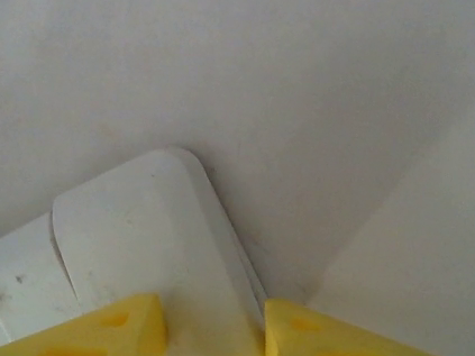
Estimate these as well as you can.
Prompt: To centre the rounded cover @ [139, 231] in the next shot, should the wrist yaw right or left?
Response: left

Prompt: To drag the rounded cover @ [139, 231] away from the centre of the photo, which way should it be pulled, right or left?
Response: left

